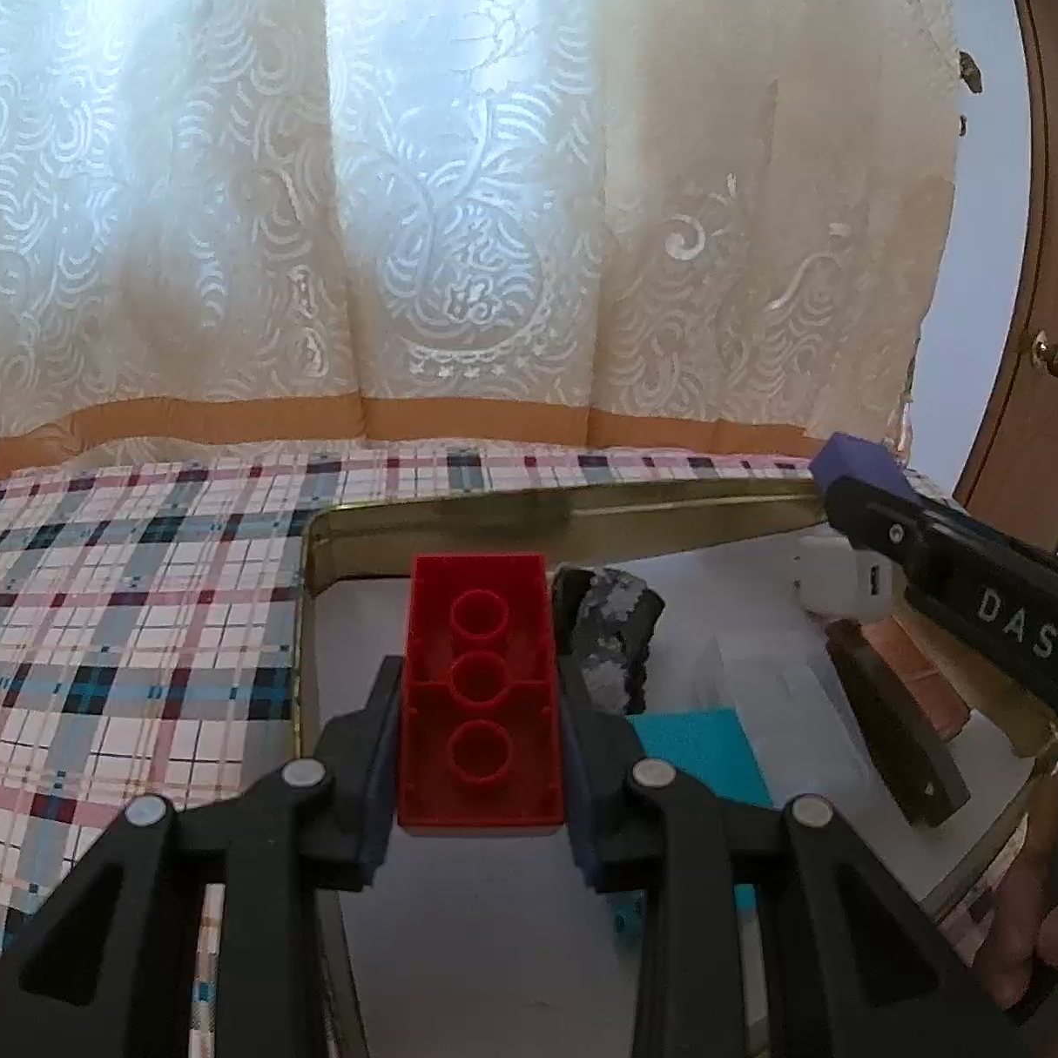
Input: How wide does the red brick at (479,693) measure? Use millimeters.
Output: About 31 millimeters.
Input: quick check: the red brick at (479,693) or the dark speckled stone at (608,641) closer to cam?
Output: The red brick.
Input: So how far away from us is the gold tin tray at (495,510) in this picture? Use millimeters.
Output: About 213 millimeters.
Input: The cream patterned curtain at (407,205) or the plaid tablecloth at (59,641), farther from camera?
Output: The cream patterned curtain.
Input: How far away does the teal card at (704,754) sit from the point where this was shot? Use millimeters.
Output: About 129 millimeters.
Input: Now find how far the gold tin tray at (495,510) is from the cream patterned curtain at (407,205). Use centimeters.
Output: About 18 centimeters.
